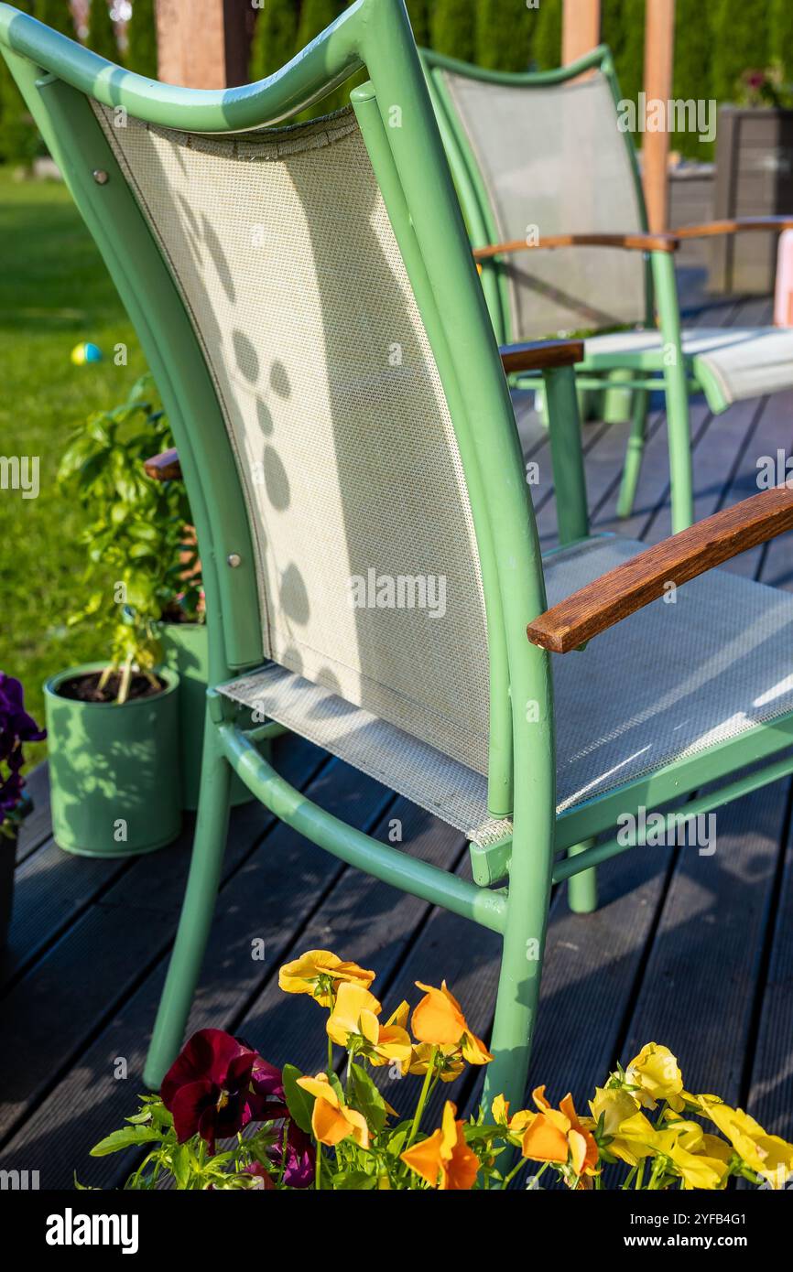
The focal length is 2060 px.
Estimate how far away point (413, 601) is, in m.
1.51
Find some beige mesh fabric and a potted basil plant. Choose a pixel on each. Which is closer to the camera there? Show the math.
Beige mesh fabric: at (329, 417), depth ~ 150.8 cm
Potted basil plant: at (133, 673), depth ~ 217.4 cm
Compare the depths: 150.8 < 217.4
Closer to the camera: beige mesh fabric
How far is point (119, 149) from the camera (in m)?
1.54
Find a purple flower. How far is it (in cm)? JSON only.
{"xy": [221, 1088], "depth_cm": 131.3}
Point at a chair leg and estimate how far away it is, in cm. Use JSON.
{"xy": [192, 910], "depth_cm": 178.7}
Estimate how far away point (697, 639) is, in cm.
173.7
